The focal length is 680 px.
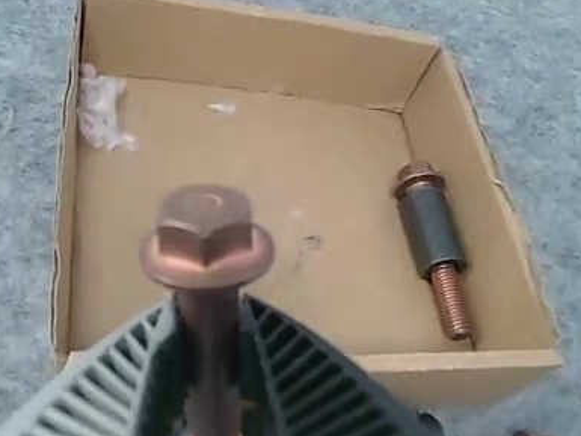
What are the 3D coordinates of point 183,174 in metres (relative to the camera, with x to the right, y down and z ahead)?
(-0.043, -0.017, 0.271)

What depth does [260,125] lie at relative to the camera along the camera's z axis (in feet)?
0.98

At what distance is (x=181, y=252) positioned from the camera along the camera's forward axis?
0.343 feet

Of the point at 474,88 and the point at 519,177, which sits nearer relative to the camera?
the point at 519,177

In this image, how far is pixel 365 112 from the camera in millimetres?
321

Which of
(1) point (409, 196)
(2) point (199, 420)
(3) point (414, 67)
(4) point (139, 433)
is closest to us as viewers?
(4) point (139, 433)

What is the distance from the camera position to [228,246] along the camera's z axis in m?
0.10

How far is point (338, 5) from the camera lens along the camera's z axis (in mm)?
376

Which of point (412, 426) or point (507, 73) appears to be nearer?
point (412, 426)

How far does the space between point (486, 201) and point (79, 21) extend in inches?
6.63

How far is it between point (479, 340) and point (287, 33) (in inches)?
5.75

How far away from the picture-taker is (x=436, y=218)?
274 millimetres

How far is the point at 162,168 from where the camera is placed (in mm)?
270

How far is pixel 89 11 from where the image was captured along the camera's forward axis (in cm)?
26.5

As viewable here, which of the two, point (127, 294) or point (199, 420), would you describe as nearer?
point (199, 420)

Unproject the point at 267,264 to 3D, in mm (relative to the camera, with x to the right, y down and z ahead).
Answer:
(-4, 8, 109)

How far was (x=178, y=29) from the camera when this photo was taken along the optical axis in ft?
0.92

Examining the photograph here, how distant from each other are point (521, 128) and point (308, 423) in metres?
0.29

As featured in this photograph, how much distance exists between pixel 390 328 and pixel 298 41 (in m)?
0.13

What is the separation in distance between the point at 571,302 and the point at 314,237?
11.2 centimetres

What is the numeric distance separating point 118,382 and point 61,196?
0.388 ft

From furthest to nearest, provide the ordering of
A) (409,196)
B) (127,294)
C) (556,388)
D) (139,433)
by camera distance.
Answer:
(409,196), (556,388), (127,294), (139,433)

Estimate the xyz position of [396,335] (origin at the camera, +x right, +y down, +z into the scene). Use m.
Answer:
(0.039, 0.044, 0.253)
